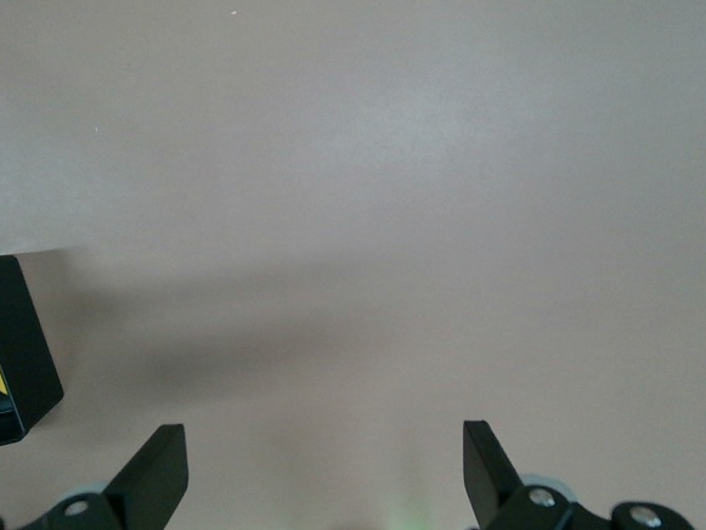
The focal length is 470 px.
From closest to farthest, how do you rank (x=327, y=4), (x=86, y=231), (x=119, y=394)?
(x=327, y=4) → (x=86, y=231) → (x=119, y=394)

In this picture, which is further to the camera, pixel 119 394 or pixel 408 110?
pixel 119 394

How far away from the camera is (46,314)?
671mm

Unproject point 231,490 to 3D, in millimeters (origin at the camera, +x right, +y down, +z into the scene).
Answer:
(-186, 346, 723)

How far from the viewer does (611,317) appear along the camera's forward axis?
26.54 inches

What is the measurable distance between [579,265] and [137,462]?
657 mm

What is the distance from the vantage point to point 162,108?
0.623 metres

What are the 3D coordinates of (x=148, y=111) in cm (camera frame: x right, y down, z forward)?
(-27.2, -20.5, 62.3)

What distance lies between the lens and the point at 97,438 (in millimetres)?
707

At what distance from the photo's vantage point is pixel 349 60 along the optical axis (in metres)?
0.613

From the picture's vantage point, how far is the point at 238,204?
64.6 cm

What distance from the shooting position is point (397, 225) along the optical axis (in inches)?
25.64

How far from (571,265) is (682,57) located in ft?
1.010

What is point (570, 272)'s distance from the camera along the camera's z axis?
663 millimetres

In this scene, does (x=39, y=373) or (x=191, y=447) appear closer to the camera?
(x=39, y=373)

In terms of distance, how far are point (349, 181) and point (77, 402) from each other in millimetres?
517

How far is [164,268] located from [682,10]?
30.46 inches

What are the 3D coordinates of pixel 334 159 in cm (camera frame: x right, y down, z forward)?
(-2.4, -14.2, 63.6)

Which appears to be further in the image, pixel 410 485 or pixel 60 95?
pixel 410 485

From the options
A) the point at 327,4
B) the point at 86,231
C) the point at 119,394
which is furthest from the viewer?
the point at 119,394

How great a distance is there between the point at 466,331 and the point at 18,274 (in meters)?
0.627

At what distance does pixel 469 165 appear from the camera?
2.090 feet
